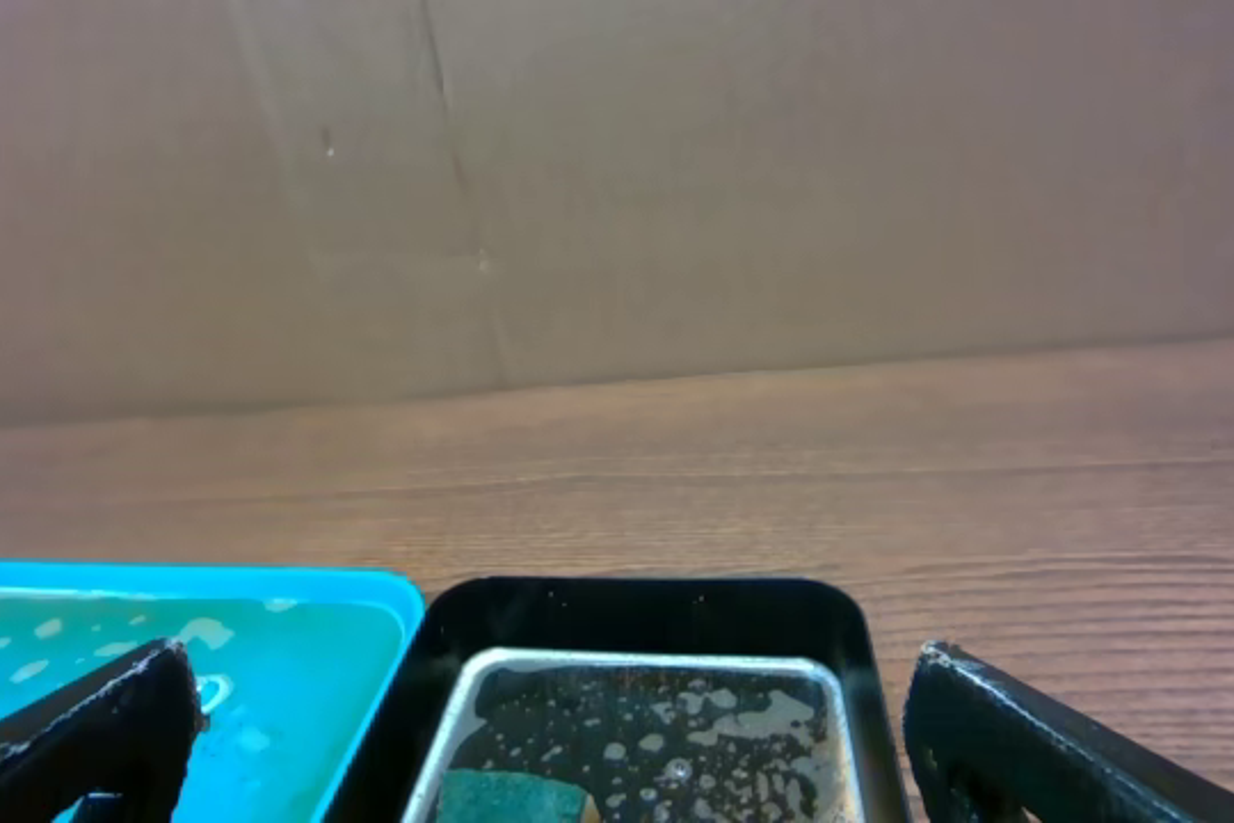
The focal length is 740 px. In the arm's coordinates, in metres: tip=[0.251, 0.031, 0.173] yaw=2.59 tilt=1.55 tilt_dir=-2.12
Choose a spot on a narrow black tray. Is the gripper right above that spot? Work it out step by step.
Narrow black tray: at (748, 618)
Where the gripper would land: below the image
Error right in the image ≈ 0.064 m
Error up in the image ≈ 0.180 m
Image right, in the arm's axes = (cos(yaw), sin(yaw)) = (cos(2.59), sin(2.59)) = (-0.852, 0.524)
Image up, in the arm's axes = (-sin(yaw), cos(yaw)) = (-0.524, -0.852)
Move = error right × image right + error up × image up = 0.064 × (-0.852, 0.524) + 0.180 × (-0.524, -0.852) = (-0.149, -0.120) m
Target = tip + move = (0.251, 0.031) + (-0.149, -0.120) = (0.102, -0.089) m
Distance to move = √((-0.149)² + (-0.120)²) = 0.191 m
Lined up (within 0.02 m)? 0.191 ≥ 0.02, so no
